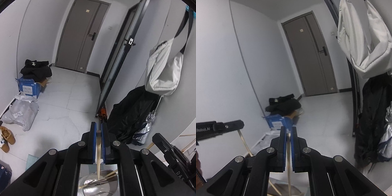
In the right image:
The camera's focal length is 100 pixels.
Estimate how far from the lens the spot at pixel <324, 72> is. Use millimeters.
I'd say 2239 millimeters.
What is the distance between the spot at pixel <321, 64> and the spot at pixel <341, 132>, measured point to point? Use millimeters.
It's about 1615 millimeters.
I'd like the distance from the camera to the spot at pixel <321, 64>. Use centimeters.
Approximately 219.4 centimeters.
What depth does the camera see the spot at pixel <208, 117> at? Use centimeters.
Around 71.0 centimeters.
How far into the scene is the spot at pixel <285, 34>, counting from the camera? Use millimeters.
It's 2192 millimeters away.
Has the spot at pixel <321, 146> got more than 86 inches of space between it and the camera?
nope
